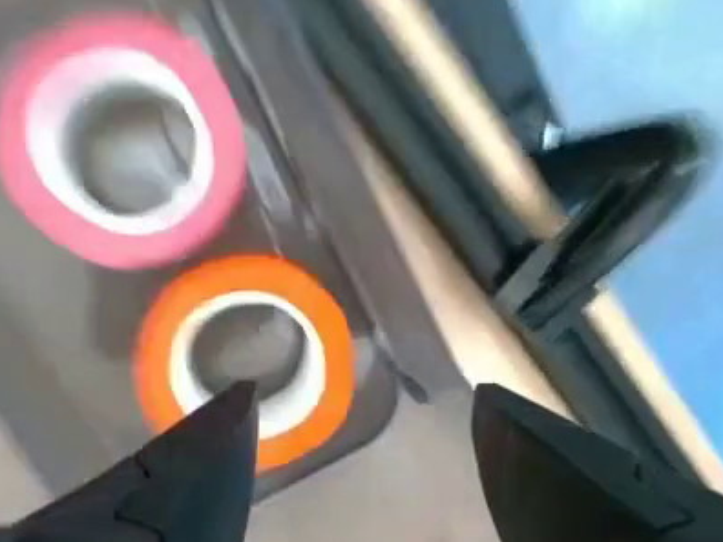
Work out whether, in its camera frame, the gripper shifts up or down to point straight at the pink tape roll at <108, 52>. Up
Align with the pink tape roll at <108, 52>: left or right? Left
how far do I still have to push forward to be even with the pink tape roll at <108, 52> Around 73 millimetres
